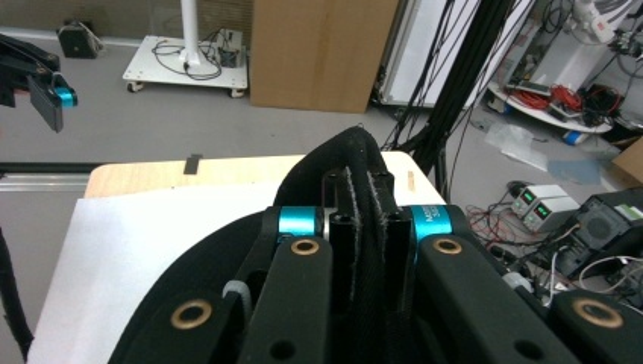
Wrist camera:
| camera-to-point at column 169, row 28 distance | 229 centimeters |
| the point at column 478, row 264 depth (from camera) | 6 centimeters |
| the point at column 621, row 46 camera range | 219 centimeters |
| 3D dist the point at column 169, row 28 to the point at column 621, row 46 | 307 centimeters |
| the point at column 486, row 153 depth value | 210 centimeters |
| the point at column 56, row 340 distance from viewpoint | 32 centimeters |
